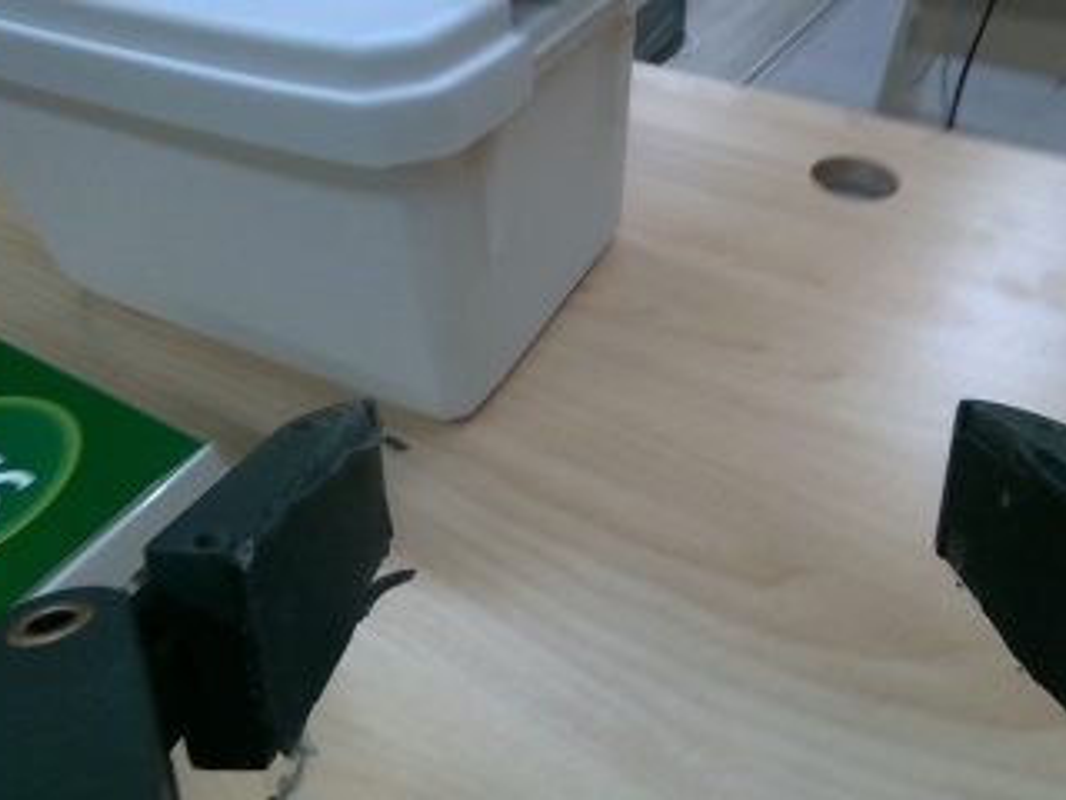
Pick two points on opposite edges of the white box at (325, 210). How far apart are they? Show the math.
Real size ≈ 24.5 cm
Edge pixels: (24, 210), (617, 210)
Apparent size = 617 - 24 = 593 px
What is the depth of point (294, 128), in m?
0.186
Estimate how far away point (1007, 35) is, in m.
1.980
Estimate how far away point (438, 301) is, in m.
0.231
